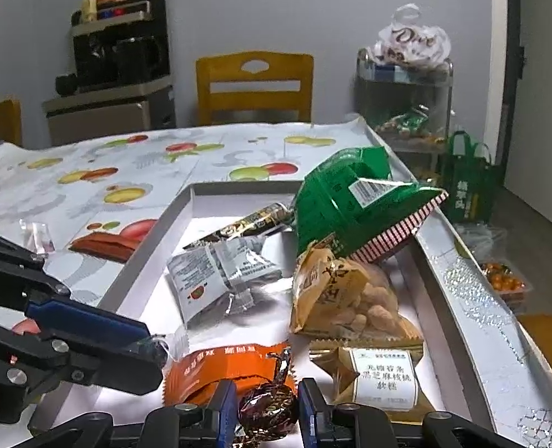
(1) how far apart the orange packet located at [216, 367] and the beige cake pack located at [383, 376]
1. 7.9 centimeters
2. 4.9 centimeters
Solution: 1
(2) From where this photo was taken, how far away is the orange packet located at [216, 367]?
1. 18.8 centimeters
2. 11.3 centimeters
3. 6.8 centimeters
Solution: 1
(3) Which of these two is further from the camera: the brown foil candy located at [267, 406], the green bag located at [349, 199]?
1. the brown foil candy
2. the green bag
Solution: 2
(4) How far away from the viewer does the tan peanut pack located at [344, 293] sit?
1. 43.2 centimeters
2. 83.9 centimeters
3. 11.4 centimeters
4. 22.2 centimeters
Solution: 4
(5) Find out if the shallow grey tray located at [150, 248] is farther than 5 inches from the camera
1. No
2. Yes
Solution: 2
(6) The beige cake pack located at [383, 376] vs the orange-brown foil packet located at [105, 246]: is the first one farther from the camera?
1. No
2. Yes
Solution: 1
